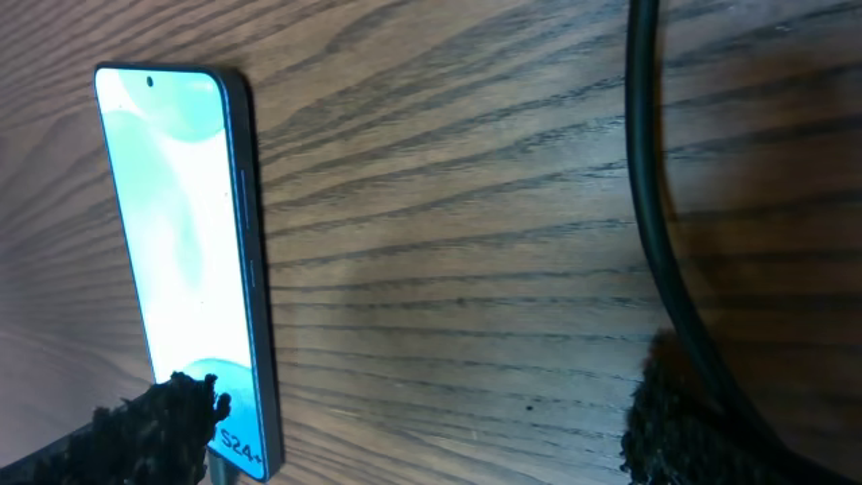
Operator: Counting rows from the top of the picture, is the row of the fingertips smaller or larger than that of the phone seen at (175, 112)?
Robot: larger
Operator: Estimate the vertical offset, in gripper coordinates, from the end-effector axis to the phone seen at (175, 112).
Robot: up by 5.1 centimetres
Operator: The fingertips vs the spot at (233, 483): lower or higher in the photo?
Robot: higher
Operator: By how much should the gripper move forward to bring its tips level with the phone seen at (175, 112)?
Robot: 6.9 centimetres
